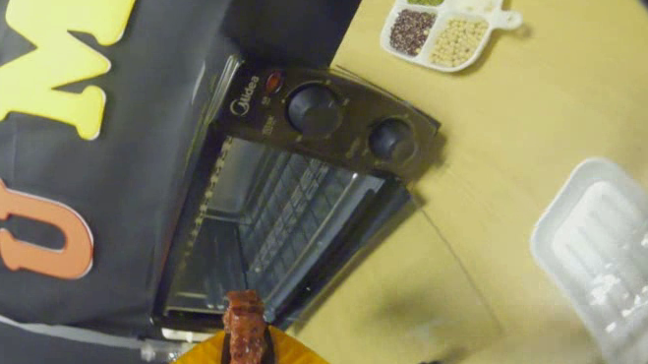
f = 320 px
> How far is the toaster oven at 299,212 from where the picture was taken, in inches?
15.1 inches
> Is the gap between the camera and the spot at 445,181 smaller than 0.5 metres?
Yep
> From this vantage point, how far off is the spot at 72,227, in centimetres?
54.6 centimetres
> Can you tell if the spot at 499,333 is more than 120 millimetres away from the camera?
Yep
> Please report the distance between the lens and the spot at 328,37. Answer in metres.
0.544 metres
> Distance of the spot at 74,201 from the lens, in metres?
0.527 metres
